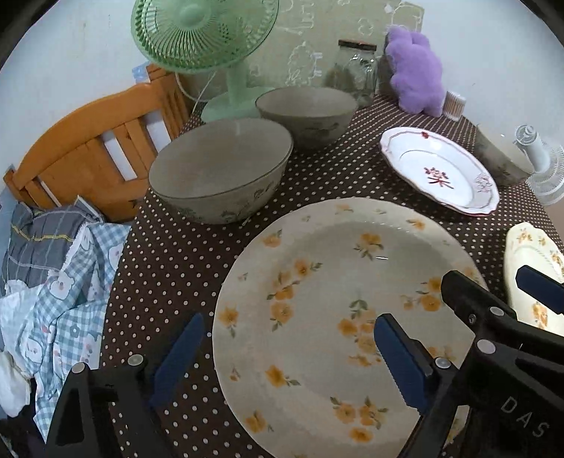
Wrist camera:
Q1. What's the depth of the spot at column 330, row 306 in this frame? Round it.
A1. about 15 cm

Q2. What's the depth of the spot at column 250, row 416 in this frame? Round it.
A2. about 9 cm

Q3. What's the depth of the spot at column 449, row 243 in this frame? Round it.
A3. about 15 cm

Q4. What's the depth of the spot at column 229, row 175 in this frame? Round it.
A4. about 22 cm

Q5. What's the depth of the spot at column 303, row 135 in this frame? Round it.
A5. about 24 cm

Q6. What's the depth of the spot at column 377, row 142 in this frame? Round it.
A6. about 30 cm

